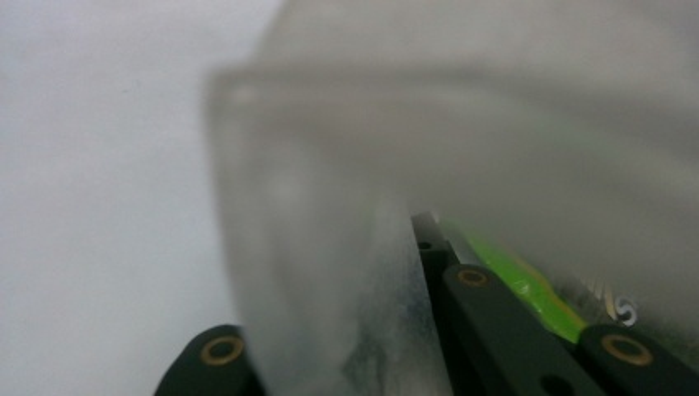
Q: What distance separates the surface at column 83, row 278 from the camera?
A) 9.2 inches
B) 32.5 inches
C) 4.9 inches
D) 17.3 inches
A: C
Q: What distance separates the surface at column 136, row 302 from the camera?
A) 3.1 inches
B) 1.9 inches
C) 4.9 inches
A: C
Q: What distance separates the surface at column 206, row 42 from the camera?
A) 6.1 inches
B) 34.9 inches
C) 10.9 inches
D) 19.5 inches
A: A
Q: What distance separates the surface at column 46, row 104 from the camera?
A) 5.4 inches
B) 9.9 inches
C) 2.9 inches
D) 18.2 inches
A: A
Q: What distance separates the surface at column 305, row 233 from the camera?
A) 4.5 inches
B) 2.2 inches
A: A
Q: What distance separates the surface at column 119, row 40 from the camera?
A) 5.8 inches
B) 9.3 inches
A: A
